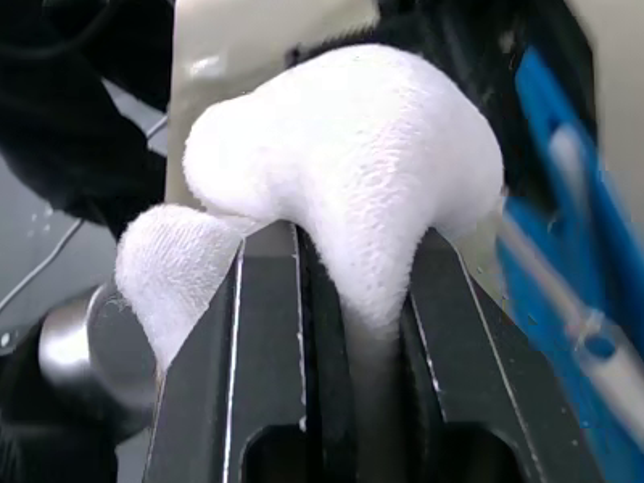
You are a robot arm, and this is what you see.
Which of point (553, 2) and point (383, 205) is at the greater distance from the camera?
point (553, 2)
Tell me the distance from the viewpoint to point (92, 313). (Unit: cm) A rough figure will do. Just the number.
37
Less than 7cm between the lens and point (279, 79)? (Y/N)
N
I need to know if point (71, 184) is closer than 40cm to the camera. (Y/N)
N
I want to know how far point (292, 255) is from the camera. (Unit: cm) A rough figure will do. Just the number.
7
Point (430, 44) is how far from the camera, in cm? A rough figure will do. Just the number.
17
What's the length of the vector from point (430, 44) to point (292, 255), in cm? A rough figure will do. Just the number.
11
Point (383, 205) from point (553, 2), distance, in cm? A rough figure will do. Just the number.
12
